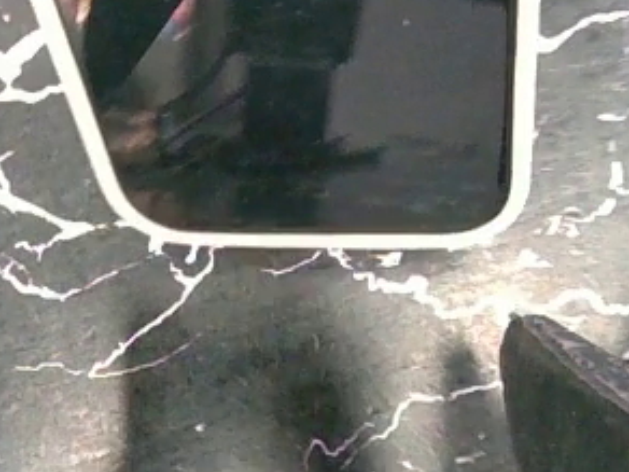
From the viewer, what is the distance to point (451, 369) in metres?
0.198

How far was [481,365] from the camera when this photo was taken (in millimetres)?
198

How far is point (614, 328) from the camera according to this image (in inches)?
7.77

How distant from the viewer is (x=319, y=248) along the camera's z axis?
0.204 m

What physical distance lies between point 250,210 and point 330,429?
4.9cm

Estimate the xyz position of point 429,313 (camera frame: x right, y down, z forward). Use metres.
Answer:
(0.024, 0.016, 0.200)

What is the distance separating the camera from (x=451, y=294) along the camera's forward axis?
0.659ft

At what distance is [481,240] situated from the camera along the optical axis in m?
0.202

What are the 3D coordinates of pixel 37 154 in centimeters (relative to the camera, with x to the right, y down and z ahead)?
(-6.4, -1.9, 21.2)

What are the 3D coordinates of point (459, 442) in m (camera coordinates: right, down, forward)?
(0.030, 0.043, 0.196)

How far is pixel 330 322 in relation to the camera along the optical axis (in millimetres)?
202

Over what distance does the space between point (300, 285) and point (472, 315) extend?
3.7cm

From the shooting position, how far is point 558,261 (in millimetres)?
200

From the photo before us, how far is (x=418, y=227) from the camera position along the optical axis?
0.202 meters
